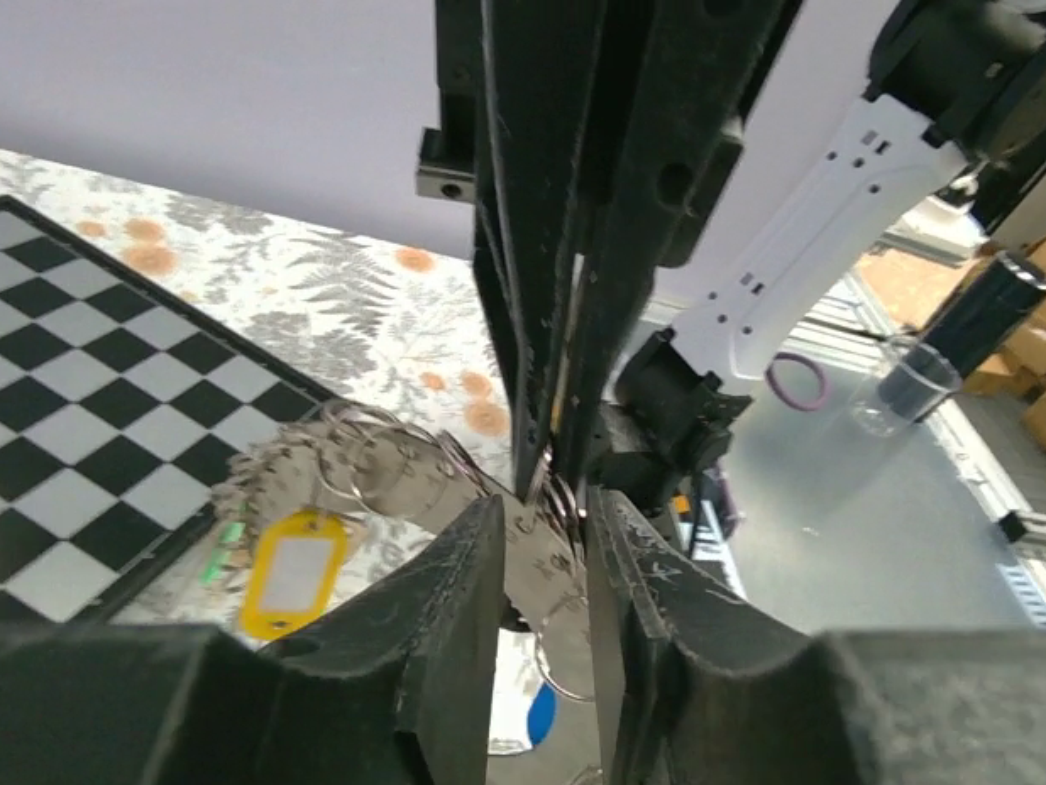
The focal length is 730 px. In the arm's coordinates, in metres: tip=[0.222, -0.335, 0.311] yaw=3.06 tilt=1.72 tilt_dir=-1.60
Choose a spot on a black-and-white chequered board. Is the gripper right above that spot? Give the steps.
Black-and-white chequered board: pixel (49, 398)
Going straight down, the gripper lands: below the picture
Gap right in the picture ≈ -0.231 m
Gap up in the picture ≈ 0.242 m
Picture right, in the arm's axes = (cos(yaw), sin(yaw)) = (cos(3.06), sin(3.06)) = (-0.997, 0.082)
Picture up, in the arm's axes = (-sin(yaw), cos(yaw)) = (-0.082, -0.997)
Move = gap right * picture right + gap up * picture up = -0.231 * (-0.997, 0.082) + 0.242 * (-0.082, -0.997) = (0.210, -0.260) m
Goal = tip + move = (0.222, -0.335) + (0.210, -0.260) = (0.432, -0.595) m
Length of the move = sqrt(0.210^2 + (-0.260)^2) = 0.334 m
Lined up (within 0.02 m)? 0.334 >= 0.02, so no
